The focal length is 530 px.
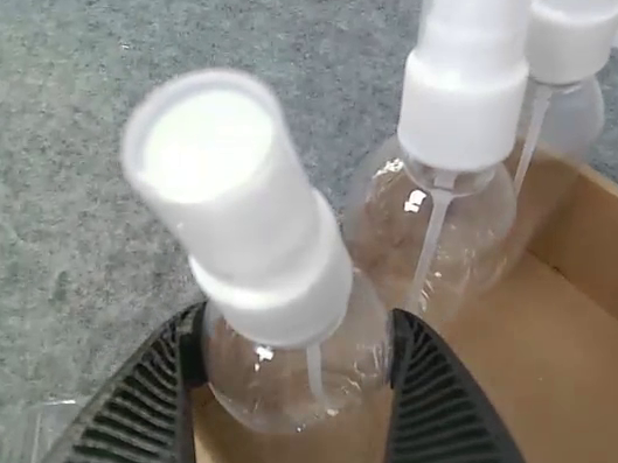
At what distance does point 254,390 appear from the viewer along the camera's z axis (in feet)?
0.36

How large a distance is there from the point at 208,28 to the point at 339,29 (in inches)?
3.61

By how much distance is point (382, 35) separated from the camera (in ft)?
1.20

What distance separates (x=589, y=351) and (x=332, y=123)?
0.19 meters

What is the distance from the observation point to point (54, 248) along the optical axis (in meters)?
0.25

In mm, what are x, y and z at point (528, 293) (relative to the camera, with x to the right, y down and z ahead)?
(97, 27, 232)

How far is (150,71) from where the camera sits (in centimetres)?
34.5

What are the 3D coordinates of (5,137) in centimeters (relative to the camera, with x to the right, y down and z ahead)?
(-17.2, -5.4, 30.3)

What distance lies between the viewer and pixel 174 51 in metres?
0.36

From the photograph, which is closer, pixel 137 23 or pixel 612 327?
pixel 612 327

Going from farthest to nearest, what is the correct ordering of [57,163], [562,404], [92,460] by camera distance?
[57,163], [562,404], [92,460]

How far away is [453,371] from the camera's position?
4.05 inches

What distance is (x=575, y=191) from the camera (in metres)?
0.21

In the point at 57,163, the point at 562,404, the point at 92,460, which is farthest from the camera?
the point at 57,163

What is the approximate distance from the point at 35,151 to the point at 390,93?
0.21m

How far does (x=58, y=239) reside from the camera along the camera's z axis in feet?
0.82

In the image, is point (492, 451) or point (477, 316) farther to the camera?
point (477, 316)

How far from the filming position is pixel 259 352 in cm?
10.5

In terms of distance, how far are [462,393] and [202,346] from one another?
2.15 inches

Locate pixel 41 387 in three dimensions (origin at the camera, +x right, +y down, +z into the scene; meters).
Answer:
(-0.105, 0.062, 0.210)

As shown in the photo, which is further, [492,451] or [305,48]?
[305,48]

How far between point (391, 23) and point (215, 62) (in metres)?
0.13

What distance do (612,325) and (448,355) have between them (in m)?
0.15
